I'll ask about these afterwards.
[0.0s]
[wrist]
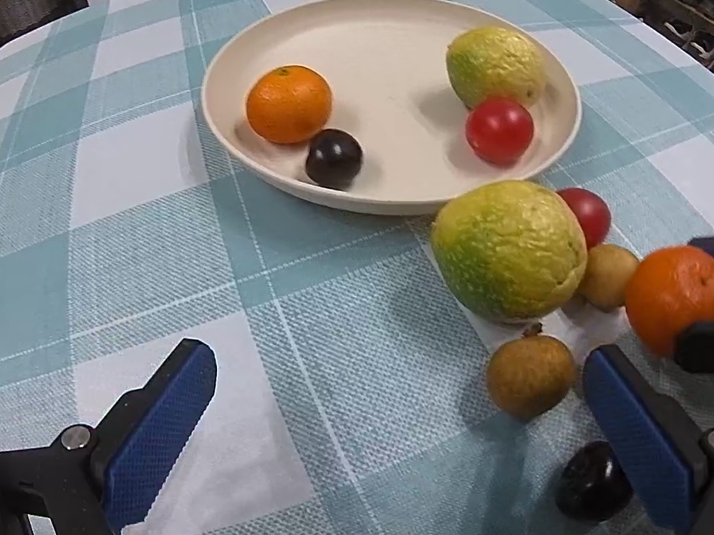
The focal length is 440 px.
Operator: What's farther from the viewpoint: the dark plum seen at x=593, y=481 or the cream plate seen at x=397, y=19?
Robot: the cream plate
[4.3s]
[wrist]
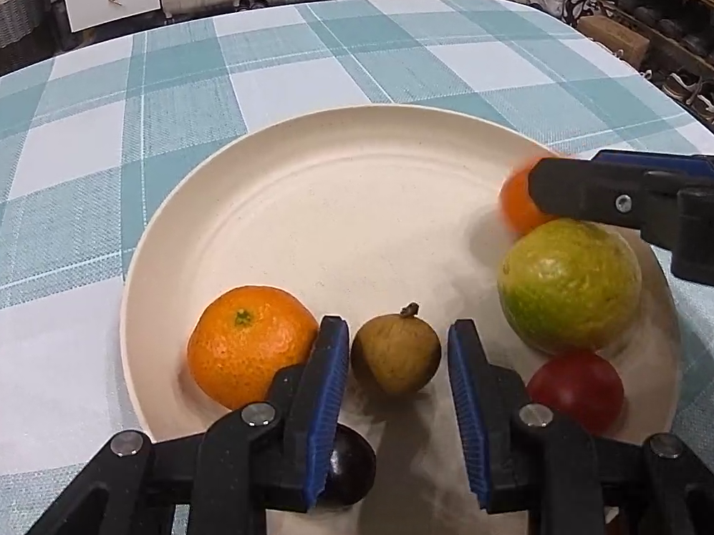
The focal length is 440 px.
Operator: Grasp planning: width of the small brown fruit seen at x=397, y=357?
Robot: 25 millimetres
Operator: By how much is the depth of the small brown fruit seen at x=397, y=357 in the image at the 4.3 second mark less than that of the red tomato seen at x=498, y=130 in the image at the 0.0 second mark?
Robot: 92 millimetres
